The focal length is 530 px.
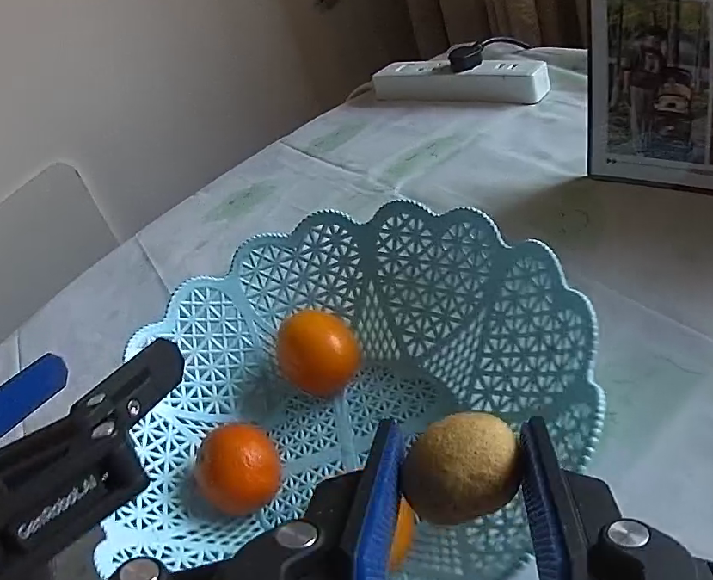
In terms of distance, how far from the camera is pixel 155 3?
64.6cm

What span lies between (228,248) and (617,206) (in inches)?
11.10

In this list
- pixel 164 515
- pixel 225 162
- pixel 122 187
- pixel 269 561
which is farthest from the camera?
pixel 225 162

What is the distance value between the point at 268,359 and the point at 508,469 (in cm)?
18.8

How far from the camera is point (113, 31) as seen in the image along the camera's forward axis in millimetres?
632

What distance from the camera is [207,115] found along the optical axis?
2.509 feet

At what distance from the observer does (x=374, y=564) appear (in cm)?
7.8

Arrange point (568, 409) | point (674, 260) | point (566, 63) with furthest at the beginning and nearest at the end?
point (566, 63) > point (674, 260) > point (568, 409)

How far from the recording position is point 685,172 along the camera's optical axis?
0.931 ft

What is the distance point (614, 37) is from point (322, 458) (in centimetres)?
29.8

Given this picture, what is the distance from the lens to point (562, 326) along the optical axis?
0.608 ft

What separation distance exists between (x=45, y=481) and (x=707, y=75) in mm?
370

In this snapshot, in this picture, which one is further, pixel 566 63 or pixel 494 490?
pixel 566 63

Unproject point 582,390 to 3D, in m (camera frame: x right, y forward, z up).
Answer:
(0.073, 0.158, -0.033)

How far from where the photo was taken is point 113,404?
15.2 cm

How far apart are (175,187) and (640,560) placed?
815mm

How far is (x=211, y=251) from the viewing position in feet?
1.329

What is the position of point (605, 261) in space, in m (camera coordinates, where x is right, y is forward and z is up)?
(0.134, 0.265, 0.016)

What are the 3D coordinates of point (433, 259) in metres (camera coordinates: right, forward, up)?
(0.037, 0.254, 0.015)

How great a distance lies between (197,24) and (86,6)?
177 millimetres

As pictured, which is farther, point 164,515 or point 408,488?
point 164,515

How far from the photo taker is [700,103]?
26.1 centimetres

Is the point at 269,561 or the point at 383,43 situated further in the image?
the point at 383,43
